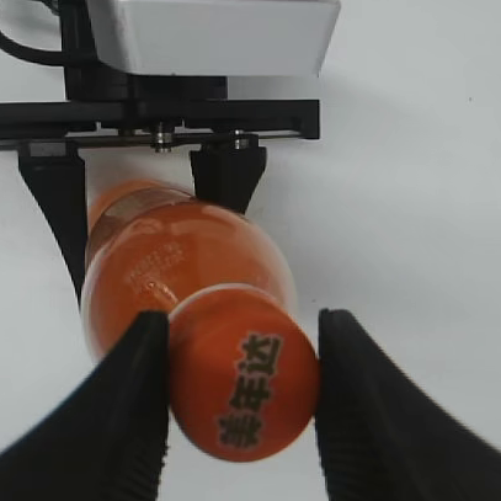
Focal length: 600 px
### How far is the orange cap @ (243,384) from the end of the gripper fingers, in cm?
1.2 cm

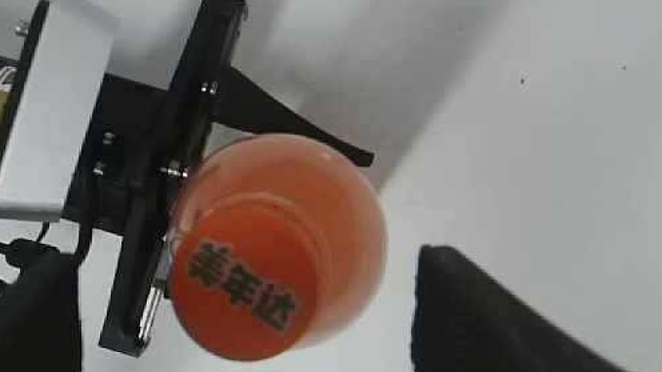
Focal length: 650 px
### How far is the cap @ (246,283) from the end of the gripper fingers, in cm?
0.4 cm

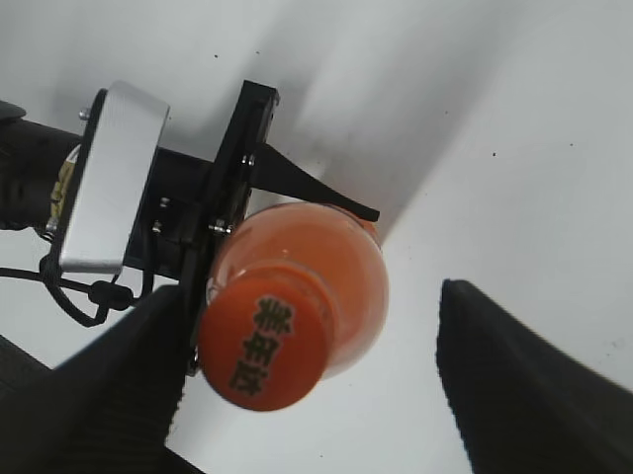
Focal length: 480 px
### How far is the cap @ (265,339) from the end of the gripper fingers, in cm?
2.3 cm

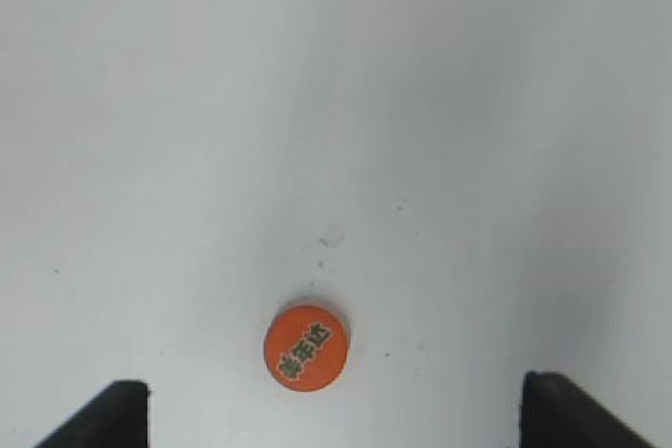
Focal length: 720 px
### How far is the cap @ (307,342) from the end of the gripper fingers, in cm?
11.8 cm

